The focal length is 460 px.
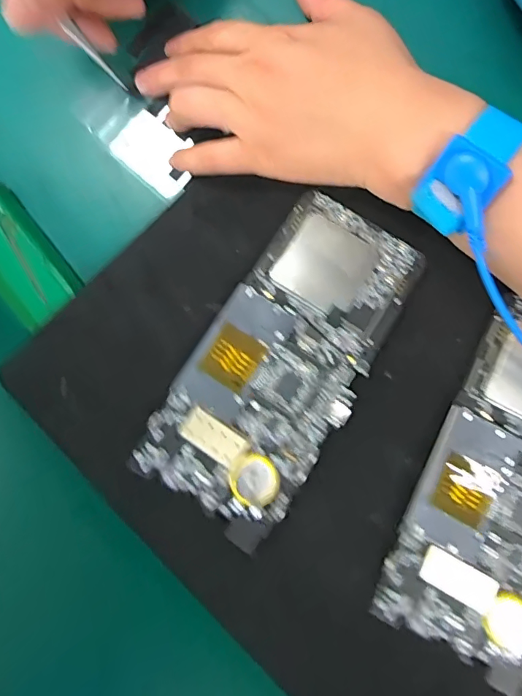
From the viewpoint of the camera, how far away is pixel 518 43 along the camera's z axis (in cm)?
19.4

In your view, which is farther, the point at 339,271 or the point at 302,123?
the point at 339,271

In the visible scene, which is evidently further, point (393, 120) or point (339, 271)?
point (339, 271)

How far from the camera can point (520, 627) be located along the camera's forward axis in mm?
224

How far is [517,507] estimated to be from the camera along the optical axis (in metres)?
0.221

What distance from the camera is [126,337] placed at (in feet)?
0.820

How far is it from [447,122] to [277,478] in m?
0.174

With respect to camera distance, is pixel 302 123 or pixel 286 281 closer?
pixel 302 123

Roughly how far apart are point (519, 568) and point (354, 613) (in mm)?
74

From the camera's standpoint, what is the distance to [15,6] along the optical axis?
0.657ft

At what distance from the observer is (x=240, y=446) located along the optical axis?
0.235m

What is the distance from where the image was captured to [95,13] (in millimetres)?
223

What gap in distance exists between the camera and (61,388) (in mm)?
247

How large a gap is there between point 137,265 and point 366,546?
0.565ft

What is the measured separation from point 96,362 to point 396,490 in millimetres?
155

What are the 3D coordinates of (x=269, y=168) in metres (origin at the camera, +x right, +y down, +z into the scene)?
(0.004, -0.090, 0.215)

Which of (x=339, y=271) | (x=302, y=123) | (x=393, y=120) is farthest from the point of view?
(x=339, y=271)

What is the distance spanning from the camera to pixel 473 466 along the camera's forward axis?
221 mm

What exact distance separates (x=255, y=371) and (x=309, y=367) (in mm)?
26

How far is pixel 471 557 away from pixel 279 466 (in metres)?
0.092

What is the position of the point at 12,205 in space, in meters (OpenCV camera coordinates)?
(-0.137, -0.085, 0.267)

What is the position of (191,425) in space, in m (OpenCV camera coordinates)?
(-0.030, 0.029, 0.239)

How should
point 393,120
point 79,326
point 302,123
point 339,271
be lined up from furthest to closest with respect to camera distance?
point 79,326
point 339,271
point 302,123
point 393,120
